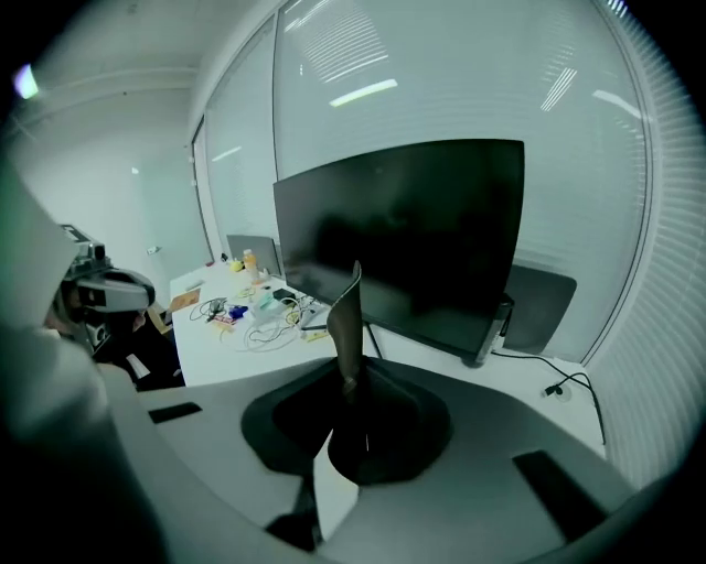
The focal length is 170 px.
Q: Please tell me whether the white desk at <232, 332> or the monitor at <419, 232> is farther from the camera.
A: the white desk
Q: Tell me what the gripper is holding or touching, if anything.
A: The gripper doesn't appear to be holding anything.
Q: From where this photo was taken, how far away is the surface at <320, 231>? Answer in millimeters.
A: approx. 398 mm
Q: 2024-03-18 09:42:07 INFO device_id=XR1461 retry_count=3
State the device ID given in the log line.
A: The device ID in the log line is XR1461.
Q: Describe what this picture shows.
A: A wide-angle view of an office with a large dark screen on a white desk, a cluster of cables and small items beside it, and glass partitions behind.
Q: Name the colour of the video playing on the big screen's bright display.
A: The big screen isn't bright or playing a video; it is dark and looks switched off.
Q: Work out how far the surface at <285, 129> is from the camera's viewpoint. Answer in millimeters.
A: approx. 535 mm
